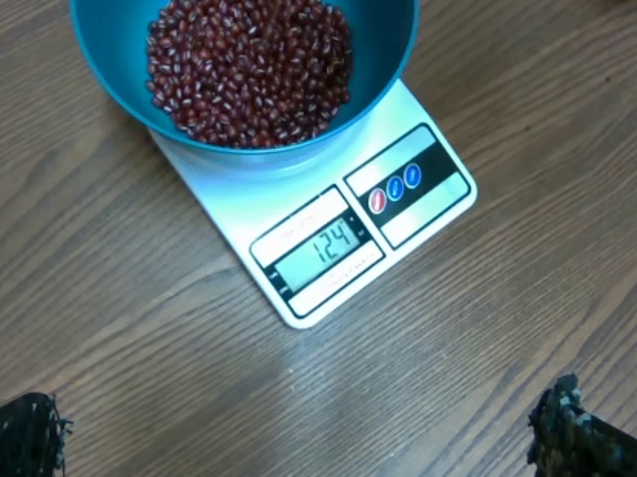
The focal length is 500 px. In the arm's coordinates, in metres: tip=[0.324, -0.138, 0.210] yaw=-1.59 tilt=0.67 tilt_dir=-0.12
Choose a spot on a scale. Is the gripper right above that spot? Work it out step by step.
Scale: at (438, 163)
Where the gripper would land: (274, 374)
Error right in the image: about 0.102 m
Error up in the image: about 0.132 m
Image right, in the arm's axes = (cos(yaw), sin(yaw)) = (cos(-1.59), sin(-1.59)) = (-0.019, -1.000)
Image up, in the arm's axes = (-sin(yaw), cos(yaw)) = (1.000, -0.019)
Move = error right * image right + error up * image up = 0.102 * (-0.019, -1.000) + 0.132 * (1.000, -0.019) = (0.130, -0.105) m
Target = tip + move = (0.324, -0.138) + (0.130, -0.105) = (0.454, -0.243) m
Length of the move = sqrt(0.130^2 + (-0.105)^2) = 0.167 m
Lined up (within 0.02 m)? 0.167 >= 0.02, so no
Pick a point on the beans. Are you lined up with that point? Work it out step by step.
Beans: at (252, 54)
Where the gripper would land: (274, 374)
Error right in the image: about -0.016 m
Error up in the image: about 0.177 m
Image right, in the arm's axes = (cos(yaw), sin(yaw)) = (cos(-1.59), sin(-1.59)) = (-0.019, -1.000)
Image up, in the arm's axes = (-sin(yaw), cos(yaw)) = (1.000, -0.019)
Move = error right * image right + error up * image up = -0.016 * (-0.019, -1.000) + 0.177 * (1.000, -0.019) = (0.177, 0.013) m
Target = tip + move = (0.324, -0.138) + (0.177, 0.013) = (0.501, -0.125) m
Length of the move = sqrt(0.177^2 + 0.013^2) = 0.177 m
Lined up (within 0.02 m)? 0.177 >= 0.02, so no
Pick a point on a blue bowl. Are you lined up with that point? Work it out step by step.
Blue bowl: at (109, 39)
Where the gripper would land: (274, 374)
Error right in the image: about -0.088 m
Error up in the image: about 0.169 m
Image right, in the arm's axes = (cos(yaw), sin(yaw)) = (cos(-1.59), sin(-1.59)) = (-0.019, -1.000)
Image up, in the arm's axes = (-sin(yaw), cos(yaw)) = (1.000, -0.019)
Move = error right * image right + error up * image up = -0.088 * (-0.019, -1.000) + 0.169 * (1.000, -0.019) = (0.171, 0.085) m
Target = tip + move = (0.324, -0.138) + (0.171, 0.085) = (0.495, -0.053) m
Length of the move = sqrt(0.171^2 + 0.085^2) = 0.191 m
Lined up (within 0.02 m)? 0.191 >= 0.02, so no
